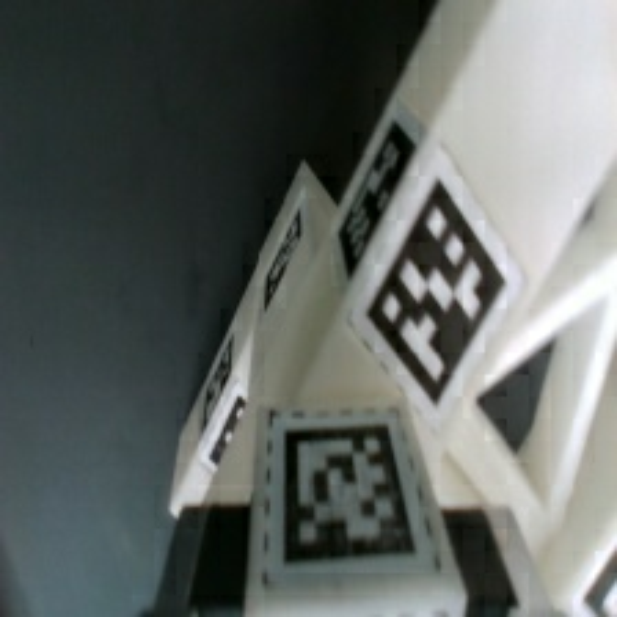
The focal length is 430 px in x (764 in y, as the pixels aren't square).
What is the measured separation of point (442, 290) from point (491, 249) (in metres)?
0.010

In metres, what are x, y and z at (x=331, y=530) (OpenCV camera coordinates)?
(0.003, 0.019, 0.063)

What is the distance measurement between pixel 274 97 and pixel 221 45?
2.3 cm

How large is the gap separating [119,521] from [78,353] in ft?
0.170

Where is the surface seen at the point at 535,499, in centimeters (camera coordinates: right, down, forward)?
(5.5, 2.7, 10.8)

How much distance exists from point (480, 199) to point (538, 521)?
0.056 meters

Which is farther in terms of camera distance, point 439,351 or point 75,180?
point 75,180

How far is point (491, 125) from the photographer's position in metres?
0.078

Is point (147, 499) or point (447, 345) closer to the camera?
point (447, 345)

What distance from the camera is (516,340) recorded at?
3.75 inches

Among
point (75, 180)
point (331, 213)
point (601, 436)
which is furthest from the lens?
point (75, 180)

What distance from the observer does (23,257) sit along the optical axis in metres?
0.180

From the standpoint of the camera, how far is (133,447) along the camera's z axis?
0.203 meters

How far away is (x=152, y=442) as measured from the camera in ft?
0.665

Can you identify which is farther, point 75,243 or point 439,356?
point 75,243

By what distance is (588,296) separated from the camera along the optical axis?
97mm

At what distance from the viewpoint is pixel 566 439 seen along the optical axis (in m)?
0.106

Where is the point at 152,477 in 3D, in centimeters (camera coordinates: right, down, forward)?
(-7.6, 4.6, 20.7)

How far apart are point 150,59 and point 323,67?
67mm

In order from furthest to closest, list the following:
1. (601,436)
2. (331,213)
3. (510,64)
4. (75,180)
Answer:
(75,180), (331,213), (601,436), (510,64)

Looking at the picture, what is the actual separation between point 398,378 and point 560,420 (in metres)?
0.049

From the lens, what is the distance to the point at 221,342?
194 millimetres

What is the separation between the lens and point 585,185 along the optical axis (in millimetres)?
81
